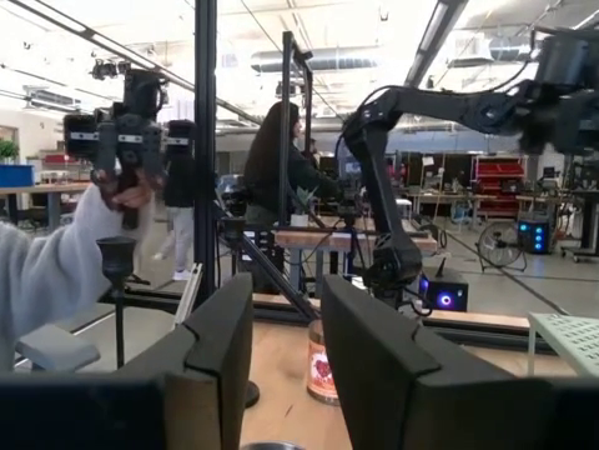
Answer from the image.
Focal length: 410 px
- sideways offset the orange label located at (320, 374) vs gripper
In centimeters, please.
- right by 7.4 centimeters
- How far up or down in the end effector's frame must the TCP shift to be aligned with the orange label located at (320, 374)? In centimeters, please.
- down by 30.3 centimeters
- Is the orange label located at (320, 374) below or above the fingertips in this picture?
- below
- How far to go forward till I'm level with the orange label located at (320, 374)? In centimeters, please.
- 31.8 centimeters
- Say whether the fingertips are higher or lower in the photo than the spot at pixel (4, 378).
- higher
